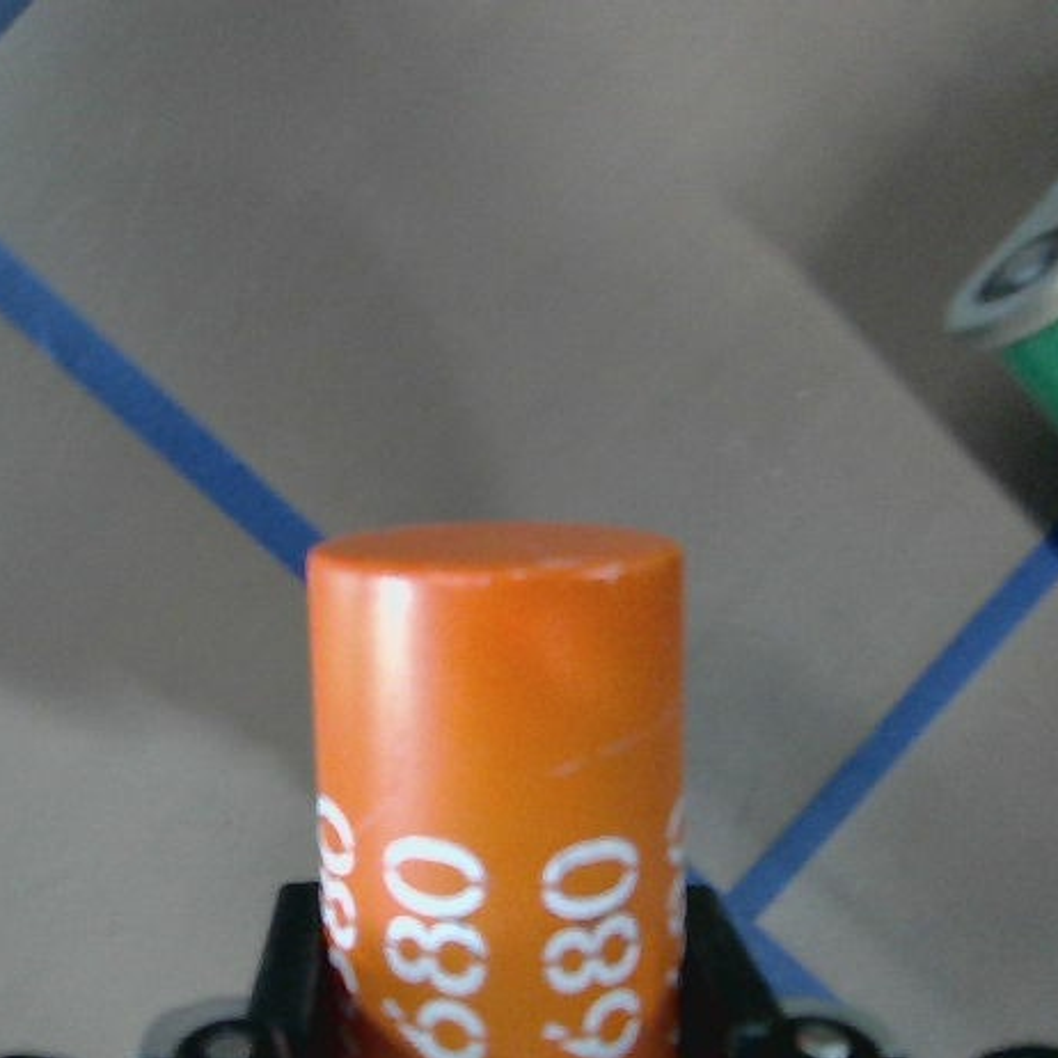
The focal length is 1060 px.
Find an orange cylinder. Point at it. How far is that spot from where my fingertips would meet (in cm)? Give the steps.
Where the fingertips would meet: pixel (504, 934), depth ≈ 16.0 cm
Orange cylinder: pixel (495, 662), depth ≈ 11.4 cm
Ahead = object depth - fingertip depth = 11.4 - 16.0 = -4.6 cm
Right of the fingertips ≈ -0.4 cm
Down from the fingertips ≈ -4.6 cm
Total distance = √(ahead² + right² + down²) = √((-4.6)² + (-0.4)² + (-4.6)²) = 6.5 cm
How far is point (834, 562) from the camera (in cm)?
23.2
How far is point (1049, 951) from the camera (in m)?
0.254
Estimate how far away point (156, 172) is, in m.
0.204
